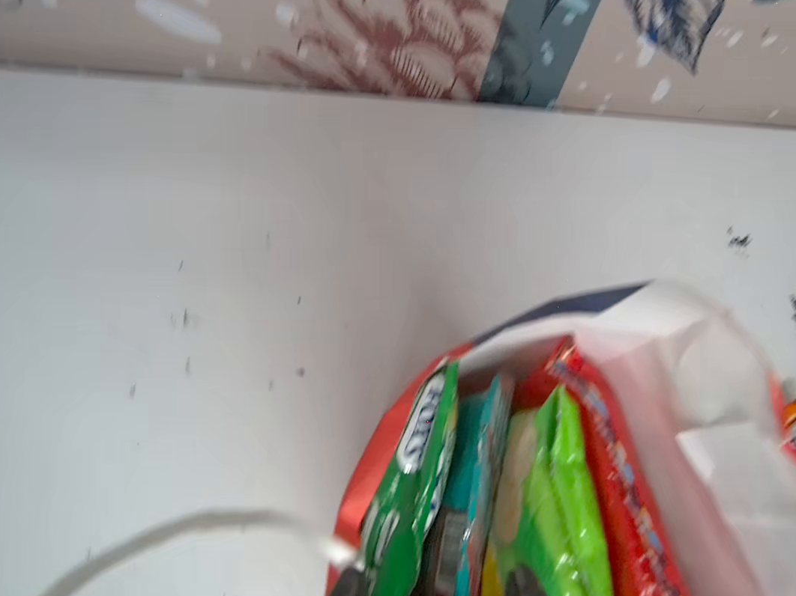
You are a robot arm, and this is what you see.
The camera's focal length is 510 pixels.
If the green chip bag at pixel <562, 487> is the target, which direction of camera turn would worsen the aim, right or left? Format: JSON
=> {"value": "left"}
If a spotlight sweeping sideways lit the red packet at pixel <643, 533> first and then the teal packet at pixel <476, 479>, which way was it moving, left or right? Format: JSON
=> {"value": "left"}
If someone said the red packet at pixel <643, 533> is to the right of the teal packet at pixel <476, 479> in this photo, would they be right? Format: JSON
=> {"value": "yes"}
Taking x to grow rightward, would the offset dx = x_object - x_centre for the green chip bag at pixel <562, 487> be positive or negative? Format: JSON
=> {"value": "positive"}
